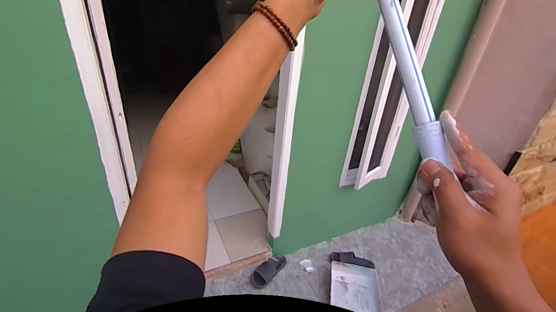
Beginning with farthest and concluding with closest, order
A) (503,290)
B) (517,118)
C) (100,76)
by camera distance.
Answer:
(517,118), (100,76), (503,290)

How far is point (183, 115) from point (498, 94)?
209.3cm

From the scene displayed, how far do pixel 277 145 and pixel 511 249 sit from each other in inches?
49.09

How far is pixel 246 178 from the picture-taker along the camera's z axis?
7.874 ft

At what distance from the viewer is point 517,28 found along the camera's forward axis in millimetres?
1545

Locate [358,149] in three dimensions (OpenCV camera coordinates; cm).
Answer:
(47.9, -3.9, 160.6)

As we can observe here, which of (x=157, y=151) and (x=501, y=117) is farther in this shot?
(x=501, y=117)

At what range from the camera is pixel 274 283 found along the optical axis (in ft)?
5.210

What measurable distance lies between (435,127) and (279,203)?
4.330 ft

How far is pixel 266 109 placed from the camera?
2.057 m

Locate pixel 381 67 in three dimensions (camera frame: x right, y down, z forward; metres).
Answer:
(0.520, -0.449, 1.359)

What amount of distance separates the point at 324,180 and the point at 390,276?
735 millimetres

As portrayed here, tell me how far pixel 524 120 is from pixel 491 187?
1.940 meters

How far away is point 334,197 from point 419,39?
41.43 inches

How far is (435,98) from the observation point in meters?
1.798

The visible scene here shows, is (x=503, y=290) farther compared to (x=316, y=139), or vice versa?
(x=316, y=139)

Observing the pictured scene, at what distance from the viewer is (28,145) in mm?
1498

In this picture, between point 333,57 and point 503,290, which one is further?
point 333,57

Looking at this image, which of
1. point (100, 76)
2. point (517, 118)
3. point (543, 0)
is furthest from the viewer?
point (517, 118)

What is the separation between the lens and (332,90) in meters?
1.549

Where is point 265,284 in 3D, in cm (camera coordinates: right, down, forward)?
(-7.0, 74.1, 155.2)

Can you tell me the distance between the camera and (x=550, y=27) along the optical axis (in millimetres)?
1443

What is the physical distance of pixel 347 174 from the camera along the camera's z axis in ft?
5.589
